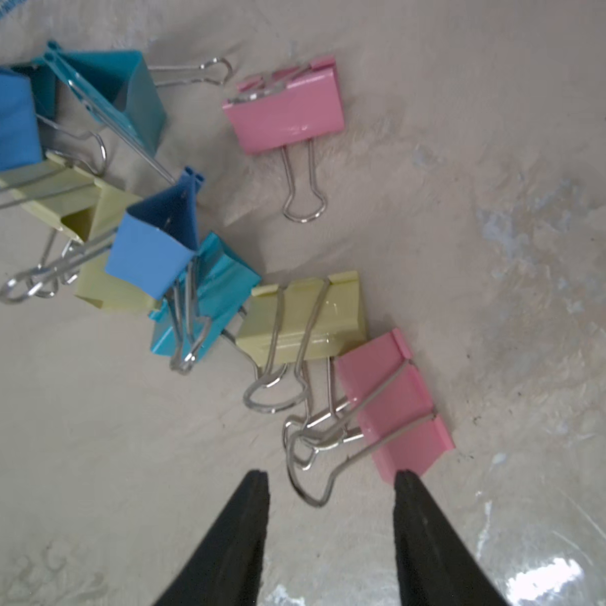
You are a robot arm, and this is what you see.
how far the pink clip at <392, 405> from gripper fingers Roughly 5 cm
